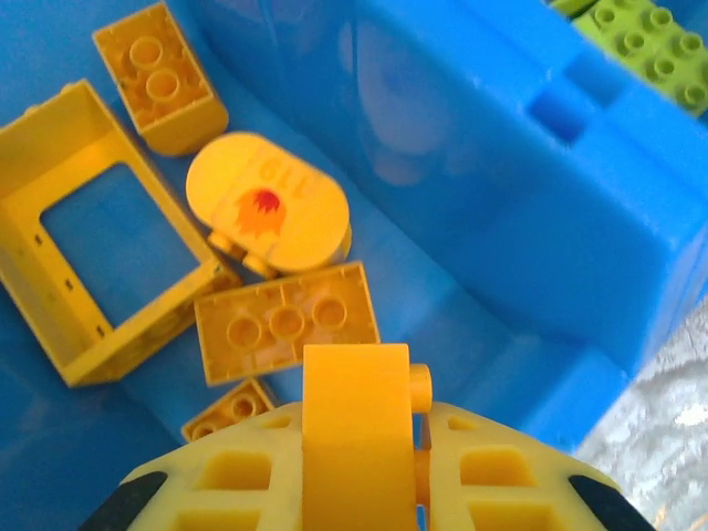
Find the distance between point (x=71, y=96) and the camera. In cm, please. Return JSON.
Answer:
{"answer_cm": 17}
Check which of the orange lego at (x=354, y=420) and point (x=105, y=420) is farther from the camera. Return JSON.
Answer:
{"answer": "point (x=105, y=420)"}
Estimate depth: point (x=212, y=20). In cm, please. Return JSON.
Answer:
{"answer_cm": 17}
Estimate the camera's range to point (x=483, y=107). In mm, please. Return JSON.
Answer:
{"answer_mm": 85}
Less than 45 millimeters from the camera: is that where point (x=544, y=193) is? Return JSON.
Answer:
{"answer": false}
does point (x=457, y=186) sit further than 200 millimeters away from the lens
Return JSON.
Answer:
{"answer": false}
